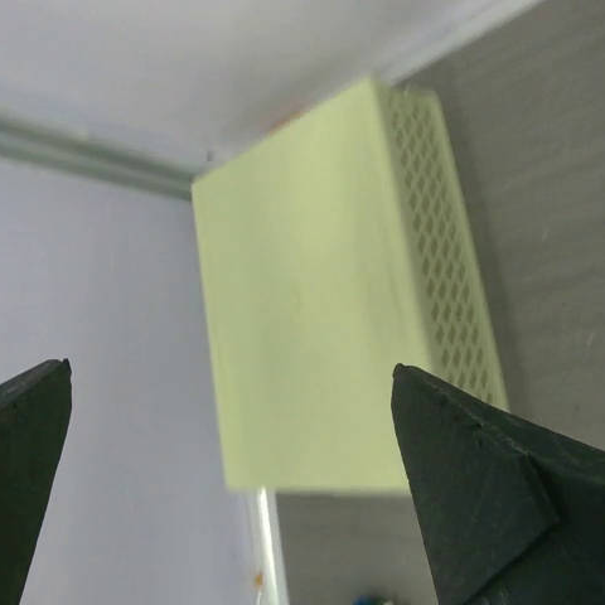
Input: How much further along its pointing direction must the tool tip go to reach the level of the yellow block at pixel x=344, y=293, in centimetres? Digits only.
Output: 15.4
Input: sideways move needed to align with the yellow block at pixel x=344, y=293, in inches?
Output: right by 2.8
